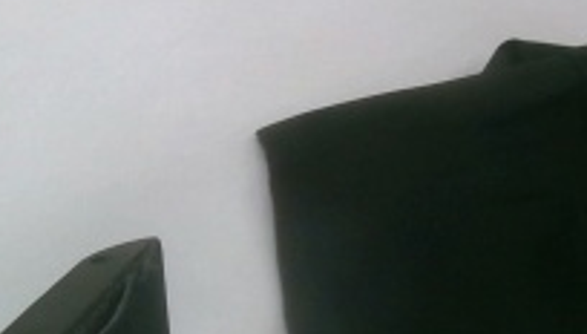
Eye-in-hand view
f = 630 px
Looking through the camera, the spot at pixel (107,61) is about 26.4 centimeters away.
Seen from the camera, the spot at pixel (467,266) lies at a depth of 20.4 centimeters.
Of the spot at pixel (113,105) and the spot at pixel (418,41), the one in front from the camera's view is the spot at pixel (113,105).
The depth at the spot at pixel (484,125) is 25.1 centimeters.
